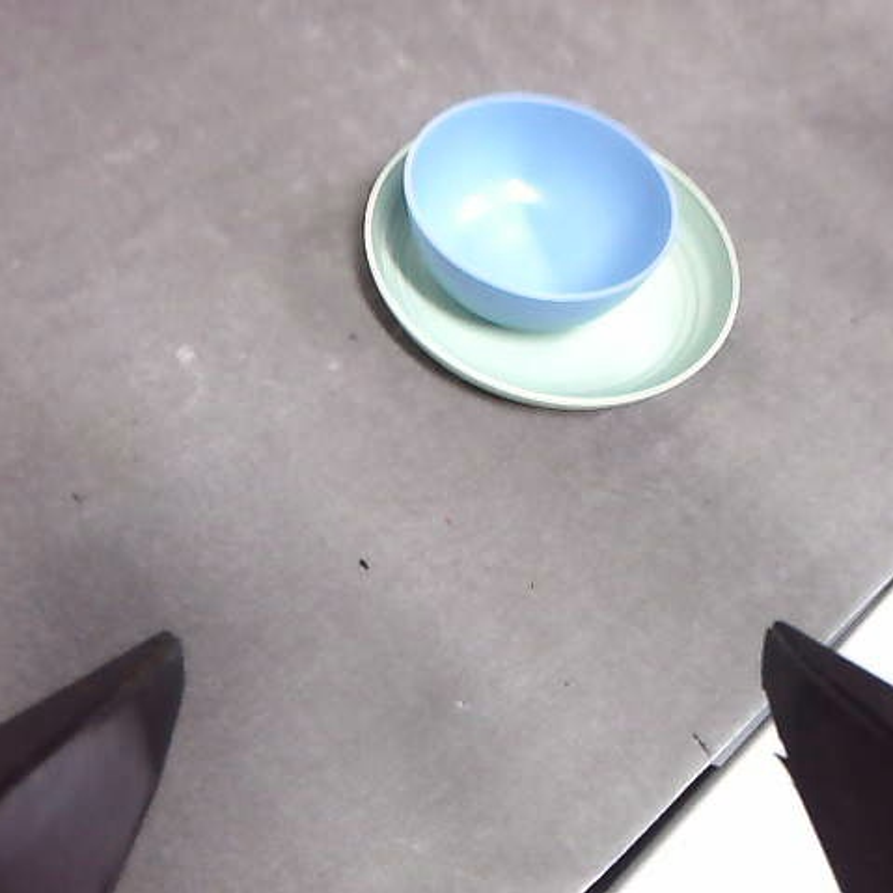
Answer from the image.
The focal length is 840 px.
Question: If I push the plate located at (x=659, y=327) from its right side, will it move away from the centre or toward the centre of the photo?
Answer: toward the centre

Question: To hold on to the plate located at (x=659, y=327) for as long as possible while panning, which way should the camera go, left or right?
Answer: right

